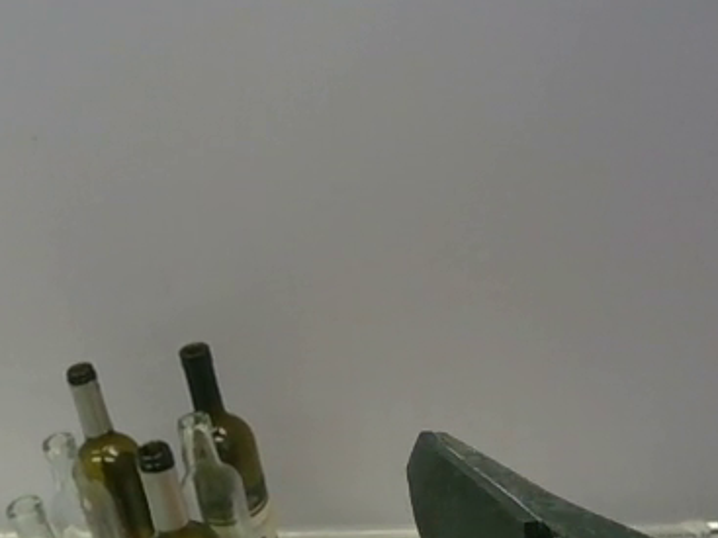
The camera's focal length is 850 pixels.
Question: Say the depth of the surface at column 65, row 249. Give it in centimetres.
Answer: 84.5

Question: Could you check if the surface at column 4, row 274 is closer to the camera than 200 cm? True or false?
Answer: true

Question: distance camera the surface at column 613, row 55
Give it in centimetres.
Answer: 74.9

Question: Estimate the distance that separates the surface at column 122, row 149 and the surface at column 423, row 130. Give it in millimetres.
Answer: 279

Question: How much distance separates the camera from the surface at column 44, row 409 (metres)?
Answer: 0.930

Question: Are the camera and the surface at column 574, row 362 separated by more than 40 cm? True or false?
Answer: true

